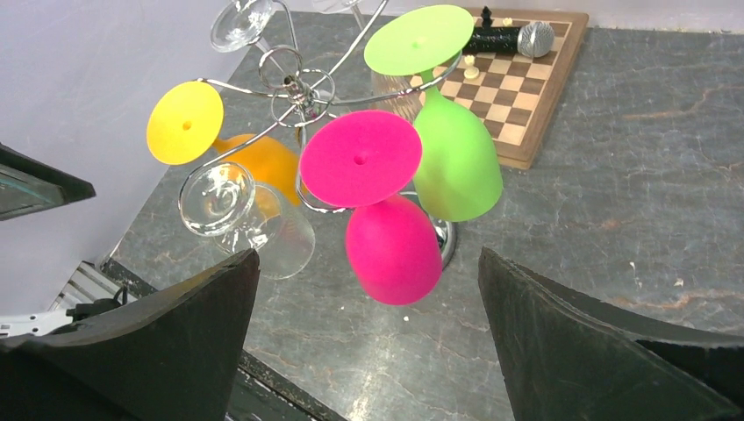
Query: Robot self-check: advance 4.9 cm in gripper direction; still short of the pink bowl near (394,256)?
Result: Yes.
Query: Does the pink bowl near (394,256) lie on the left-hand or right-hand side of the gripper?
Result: right
